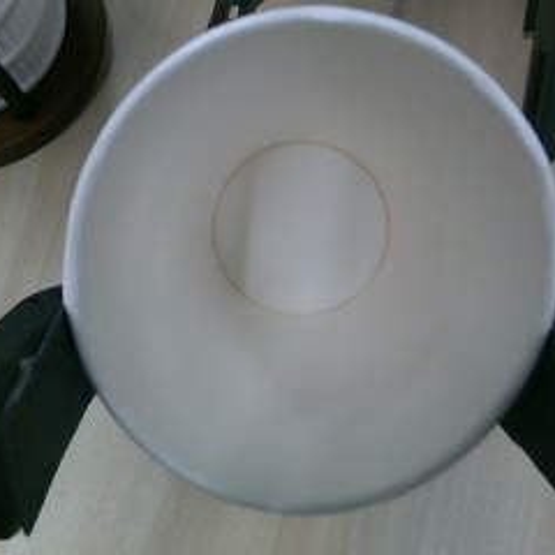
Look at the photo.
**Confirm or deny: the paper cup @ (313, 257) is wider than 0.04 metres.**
Yep.

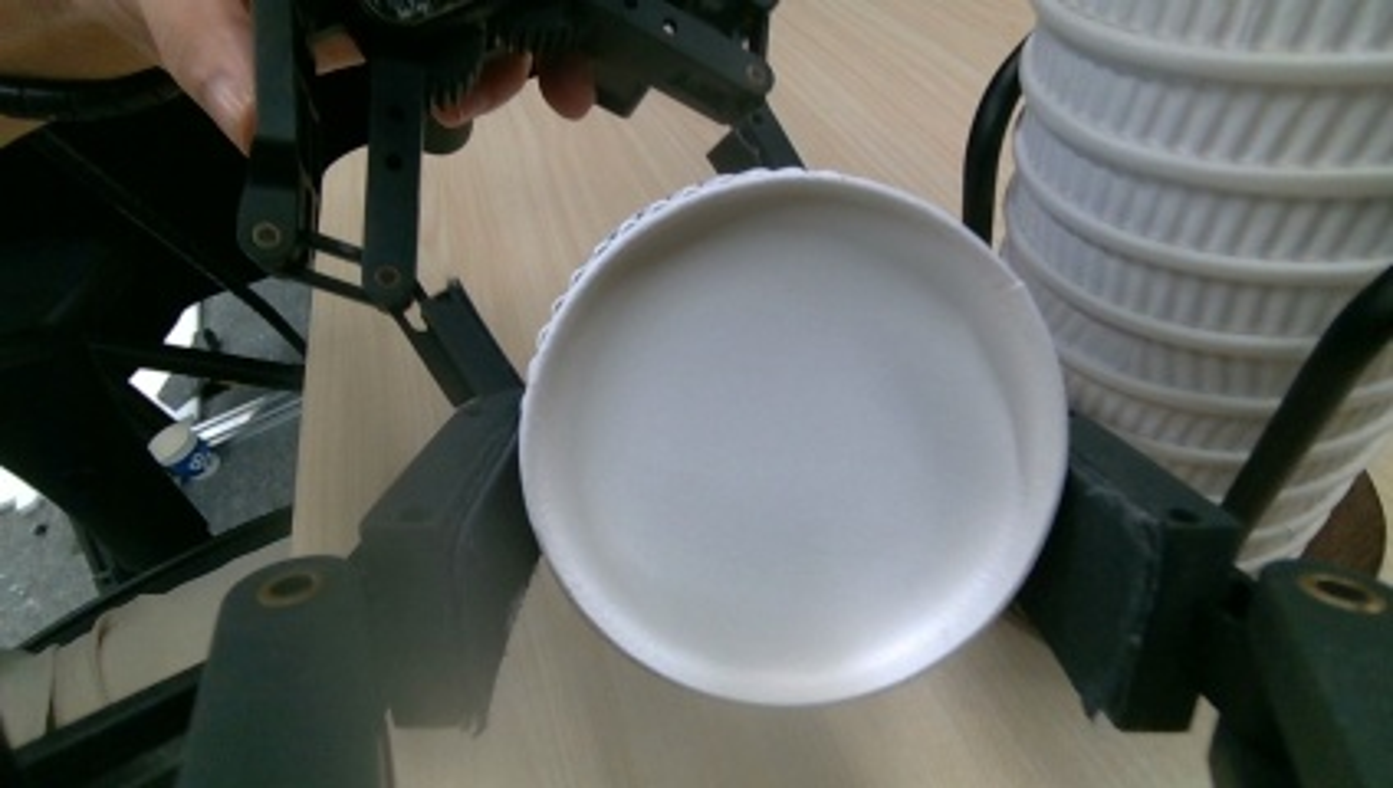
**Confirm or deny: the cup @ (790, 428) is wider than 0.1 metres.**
Nope.

